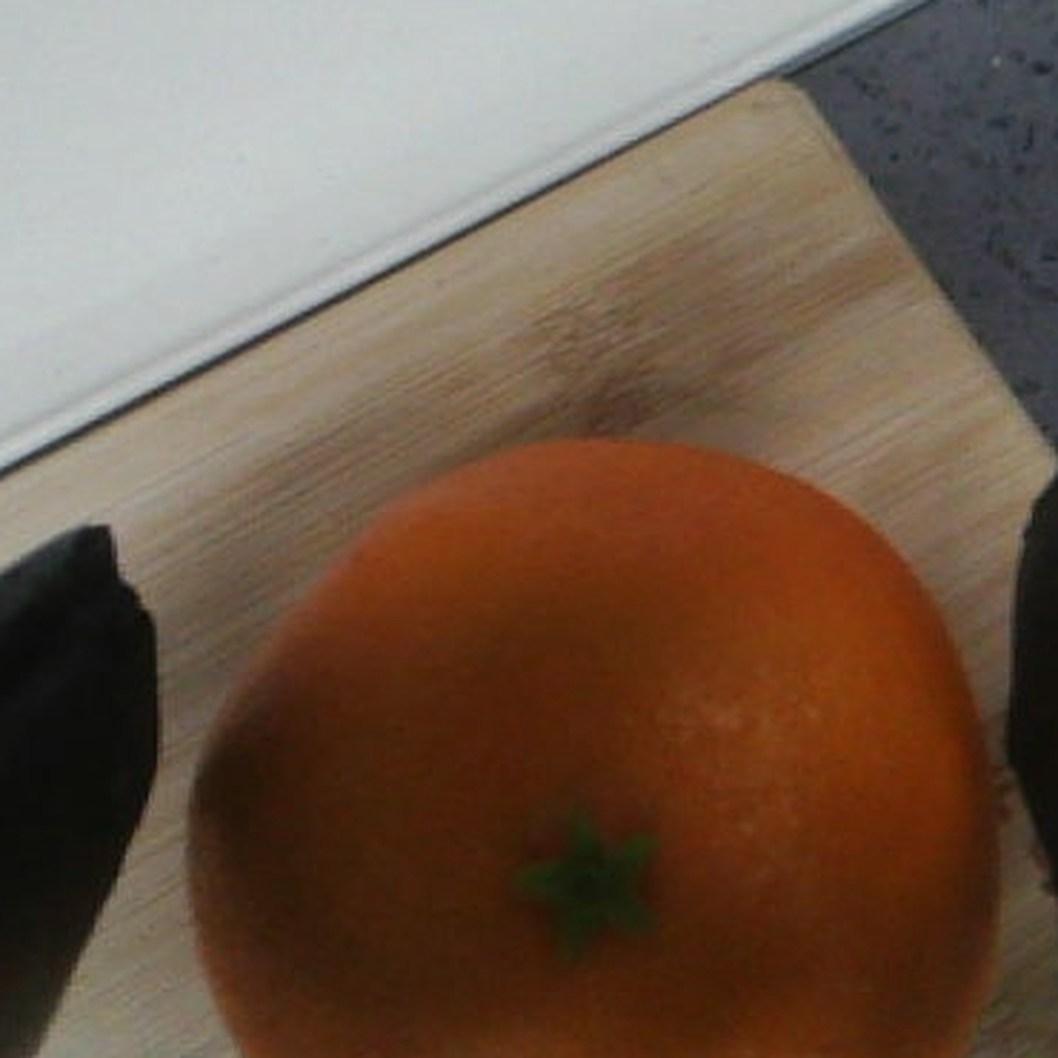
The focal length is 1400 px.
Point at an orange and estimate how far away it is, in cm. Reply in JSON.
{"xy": [599, 782], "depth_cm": 10.1}
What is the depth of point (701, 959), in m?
0.097
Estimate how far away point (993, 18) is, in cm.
20.9
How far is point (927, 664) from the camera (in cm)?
11.4
